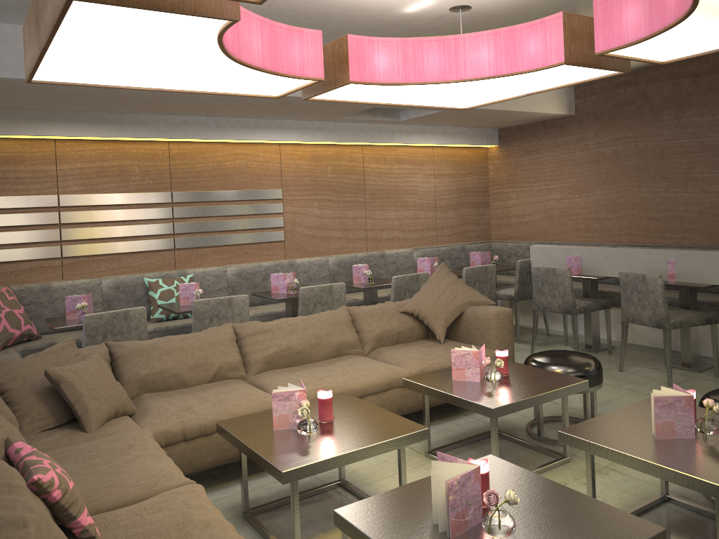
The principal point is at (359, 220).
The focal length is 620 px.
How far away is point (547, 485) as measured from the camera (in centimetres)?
196

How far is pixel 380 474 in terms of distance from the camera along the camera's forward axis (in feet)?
10.0

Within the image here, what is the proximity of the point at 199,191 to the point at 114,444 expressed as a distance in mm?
3299

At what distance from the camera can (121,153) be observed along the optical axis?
17.2 feet

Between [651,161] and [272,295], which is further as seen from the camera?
[651,161]

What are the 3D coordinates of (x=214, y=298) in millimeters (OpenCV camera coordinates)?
(-965, 519, 4130)

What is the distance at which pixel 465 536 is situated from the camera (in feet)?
5.52

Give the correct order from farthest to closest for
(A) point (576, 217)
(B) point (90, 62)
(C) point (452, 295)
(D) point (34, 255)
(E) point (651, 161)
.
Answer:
1. (A) point (576, 217)
2. (E) point (651, 161)
3. (D) point (34, 255)
4. (C) point (452, 295)
5. (B) point (90, 62)

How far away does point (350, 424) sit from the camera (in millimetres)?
2593

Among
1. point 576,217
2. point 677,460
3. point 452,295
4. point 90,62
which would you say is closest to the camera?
point 677,460

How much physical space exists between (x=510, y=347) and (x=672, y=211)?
8.75ft

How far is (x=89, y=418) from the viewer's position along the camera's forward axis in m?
2.71

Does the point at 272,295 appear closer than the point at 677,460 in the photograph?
No

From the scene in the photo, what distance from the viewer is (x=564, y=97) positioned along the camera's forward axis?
638 centimetres

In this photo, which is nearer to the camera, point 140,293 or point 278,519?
point 278,519

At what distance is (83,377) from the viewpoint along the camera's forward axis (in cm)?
279

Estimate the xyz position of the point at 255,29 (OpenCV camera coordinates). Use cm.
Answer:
(-42, -77, 250)

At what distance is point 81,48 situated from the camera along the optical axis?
2.12 m

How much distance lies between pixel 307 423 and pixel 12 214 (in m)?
3.46

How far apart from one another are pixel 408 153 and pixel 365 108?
1579 millimetres

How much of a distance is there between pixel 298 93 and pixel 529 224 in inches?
138

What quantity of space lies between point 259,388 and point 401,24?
2441 millimetres

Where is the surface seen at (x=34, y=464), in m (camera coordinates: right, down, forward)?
(-0.95, 0.72, 1.82)
